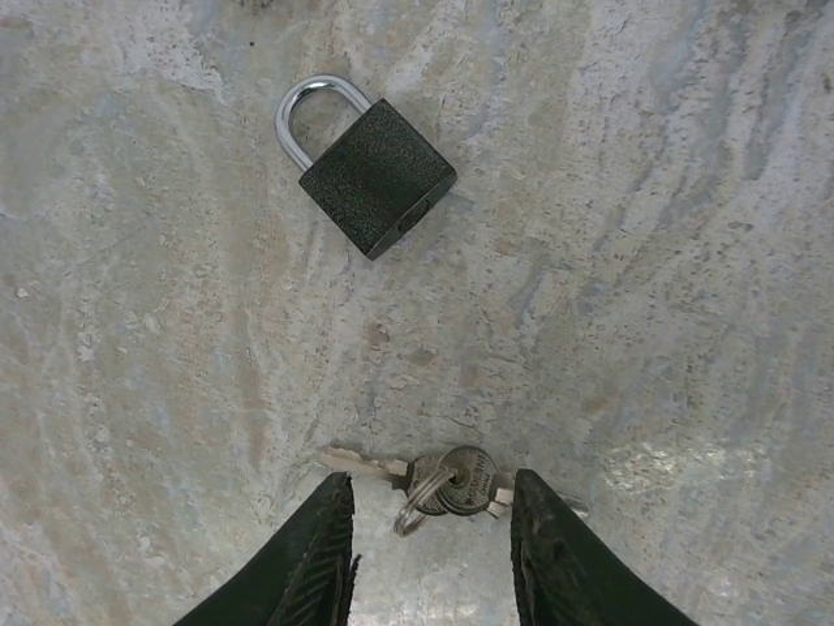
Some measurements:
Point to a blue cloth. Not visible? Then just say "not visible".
not visible
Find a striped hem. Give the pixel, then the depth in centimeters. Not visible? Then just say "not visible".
not visible
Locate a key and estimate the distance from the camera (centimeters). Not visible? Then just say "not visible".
443,480, 13.4 centimeters
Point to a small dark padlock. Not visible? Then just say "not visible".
372,176
